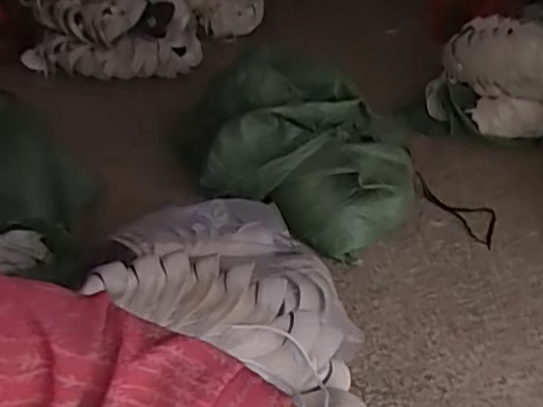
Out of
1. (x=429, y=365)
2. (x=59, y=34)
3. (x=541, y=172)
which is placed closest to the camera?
(x=429, y=365)

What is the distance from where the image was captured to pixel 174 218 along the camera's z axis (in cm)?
108.0

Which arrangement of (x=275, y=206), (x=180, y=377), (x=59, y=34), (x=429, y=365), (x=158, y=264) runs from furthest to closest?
(x=59, y=34)
(x=275, y=206)
(x=429, y=365)
(x=158, y=264)
(x=180, y=377)

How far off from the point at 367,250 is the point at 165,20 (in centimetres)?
77.6

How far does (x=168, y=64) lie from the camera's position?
1.715 meters

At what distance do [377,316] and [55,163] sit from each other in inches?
28.83

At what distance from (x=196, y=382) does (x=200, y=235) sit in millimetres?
789

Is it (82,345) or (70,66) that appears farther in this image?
(70,66)

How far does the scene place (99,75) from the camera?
5.614ft

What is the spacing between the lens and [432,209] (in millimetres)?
1353

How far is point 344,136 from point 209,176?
27.9cm

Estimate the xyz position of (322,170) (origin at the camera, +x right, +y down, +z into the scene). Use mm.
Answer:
(93, -60, 1163)

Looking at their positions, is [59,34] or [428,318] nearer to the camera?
[428,318]

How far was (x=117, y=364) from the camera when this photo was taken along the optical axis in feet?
0.942

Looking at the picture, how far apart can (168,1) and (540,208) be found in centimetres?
98.9

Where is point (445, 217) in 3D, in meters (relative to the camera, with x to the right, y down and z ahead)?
(0.376, 0.030, 1.349)

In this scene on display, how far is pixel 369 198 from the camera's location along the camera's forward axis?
1173 millimetres

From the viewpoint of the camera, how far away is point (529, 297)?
3.821ft

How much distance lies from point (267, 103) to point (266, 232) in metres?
0.293

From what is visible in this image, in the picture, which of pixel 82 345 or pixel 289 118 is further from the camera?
pixel 289 118

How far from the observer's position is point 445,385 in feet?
3.303

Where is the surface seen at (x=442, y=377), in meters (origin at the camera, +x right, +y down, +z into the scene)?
(0.282, 0.288, 1.019)

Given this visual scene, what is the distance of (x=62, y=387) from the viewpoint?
282mm
